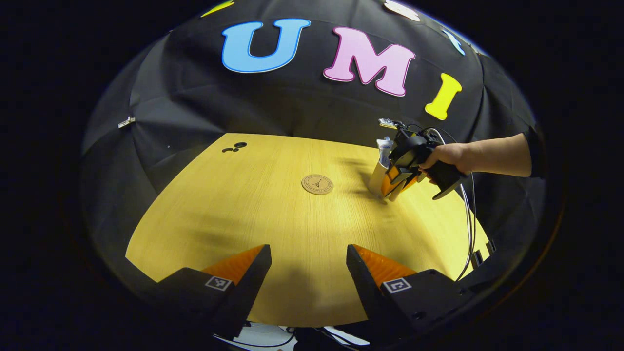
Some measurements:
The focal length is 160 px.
The spot at pixel column 255, row 287 and the coaster near column 317, row 184 differ in depth, and the closer of them is the spot at pixel column 255, row 287.
The spot at pixel column 236, row 217 is at a depth of 307 mm.
The spot at pixel column 284, row 100 is at a depth of 537 mm.
In camera coordinates, the spot at pixel column 357, row 158 has a depth of 620 mm.
The spot at pixel column 284, row 100 and the coaster near column 317, row 184 are 399 mm apart.
From the viewpoint of this photo, the spot at pixel column 403, row 269 is 87 mm away.
